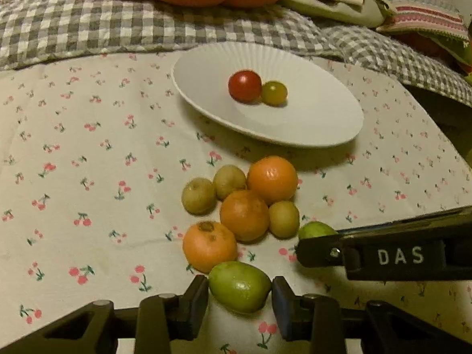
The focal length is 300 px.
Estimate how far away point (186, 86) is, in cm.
27.3
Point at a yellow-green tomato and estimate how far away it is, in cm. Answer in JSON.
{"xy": [274, 91], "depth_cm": 32.2}
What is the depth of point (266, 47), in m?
0.36
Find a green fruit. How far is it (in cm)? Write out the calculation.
Location: (236, 283)
Opposite edges: (209, 274), (266, 298)
Size in the image = √((266 - 209)² + (298 - 274)²) = 62 px
Real size ≈ 3.3 cm
Depth = focal length · real size / size in the image = 300 · 3.3 / 62 = 16.0 cm
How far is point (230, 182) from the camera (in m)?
0.23
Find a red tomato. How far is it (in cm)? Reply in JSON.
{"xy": [245, 84], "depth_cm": 30.8}
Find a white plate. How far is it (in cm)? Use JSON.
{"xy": [321, 113], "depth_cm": 32.7}
